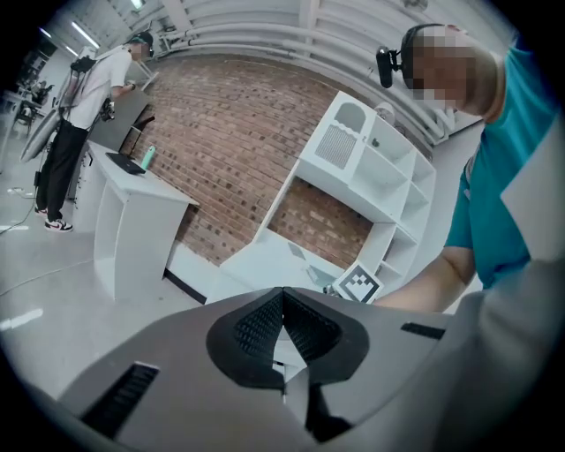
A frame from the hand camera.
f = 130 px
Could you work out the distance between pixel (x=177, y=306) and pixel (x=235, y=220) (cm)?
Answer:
82.0 centimetres.
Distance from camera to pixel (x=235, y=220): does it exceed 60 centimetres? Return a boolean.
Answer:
True
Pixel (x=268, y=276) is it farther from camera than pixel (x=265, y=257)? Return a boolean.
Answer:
False
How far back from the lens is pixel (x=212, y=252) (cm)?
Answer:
99.1 centimetres.
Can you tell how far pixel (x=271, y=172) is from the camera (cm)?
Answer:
96.7 centimetres.
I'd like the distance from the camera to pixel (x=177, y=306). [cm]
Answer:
77.6 centimetres.
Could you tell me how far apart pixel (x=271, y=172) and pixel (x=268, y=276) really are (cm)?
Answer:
79.9 centimetres.
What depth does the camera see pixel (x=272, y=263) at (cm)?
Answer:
54.9 centimetres.
